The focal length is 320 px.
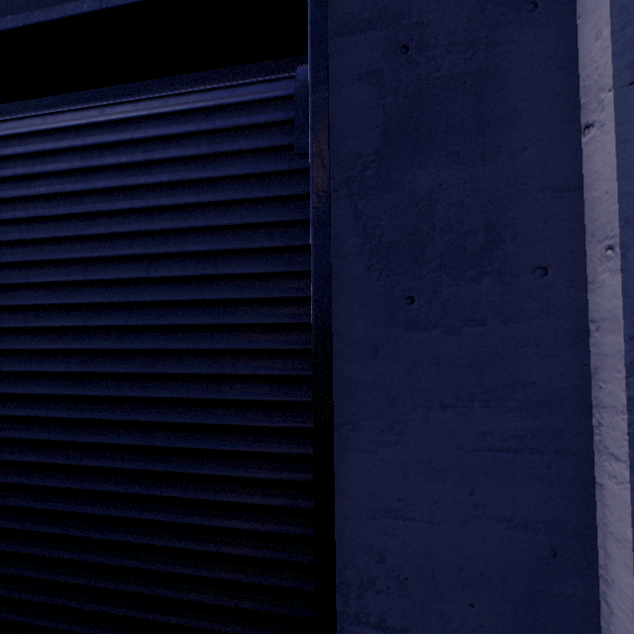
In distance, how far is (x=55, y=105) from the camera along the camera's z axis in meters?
2.08

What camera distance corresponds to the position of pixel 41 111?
206 cm

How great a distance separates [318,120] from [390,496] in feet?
5.18

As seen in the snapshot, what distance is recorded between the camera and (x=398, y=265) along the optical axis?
1.30 m

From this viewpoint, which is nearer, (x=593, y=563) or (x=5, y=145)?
(x=593, y=563)

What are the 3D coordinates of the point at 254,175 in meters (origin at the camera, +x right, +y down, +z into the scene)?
(-0.34, -0.77, 1.73)

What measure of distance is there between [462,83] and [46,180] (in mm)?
2365

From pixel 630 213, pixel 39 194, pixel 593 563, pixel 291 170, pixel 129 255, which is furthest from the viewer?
pixel 39 194

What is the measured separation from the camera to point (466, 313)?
1.25 m

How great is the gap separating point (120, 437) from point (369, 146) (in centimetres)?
201

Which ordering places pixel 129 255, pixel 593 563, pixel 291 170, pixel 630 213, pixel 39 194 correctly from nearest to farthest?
pixel 630 213 < pixel 593 563 < pixel 291 170 < pixel 129 255 < pixel 39 194

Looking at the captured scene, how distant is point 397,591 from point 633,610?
745 mm

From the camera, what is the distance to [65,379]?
1896 mm

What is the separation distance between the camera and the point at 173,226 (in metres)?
1.80

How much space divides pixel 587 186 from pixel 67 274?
2.62 meters

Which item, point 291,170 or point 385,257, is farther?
point 291,170

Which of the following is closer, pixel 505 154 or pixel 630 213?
pixel 630 213

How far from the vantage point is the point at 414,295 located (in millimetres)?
1286

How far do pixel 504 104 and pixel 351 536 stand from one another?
6.03ft

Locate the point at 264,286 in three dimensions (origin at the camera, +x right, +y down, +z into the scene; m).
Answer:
(-0.28, -0.16, 1.70)

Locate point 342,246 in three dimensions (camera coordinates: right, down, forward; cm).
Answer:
(11, -30, 134)

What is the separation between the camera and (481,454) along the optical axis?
1.23 meters

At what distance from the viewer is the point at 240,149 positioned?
1.75m
